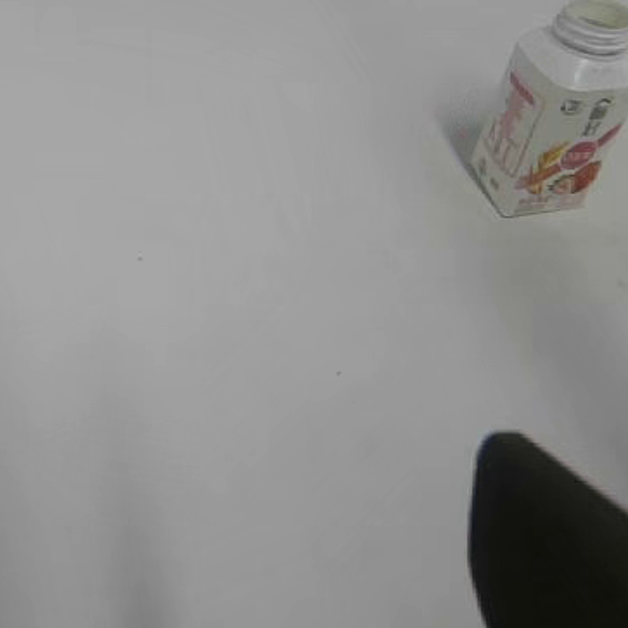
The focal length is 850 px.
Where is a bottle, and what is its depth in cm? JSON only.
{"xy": [571, 85], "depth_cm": 41.2}
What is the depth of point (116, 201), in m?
0.493
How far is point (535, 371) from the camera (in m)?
0.423
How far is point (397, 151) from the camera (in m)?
0.540
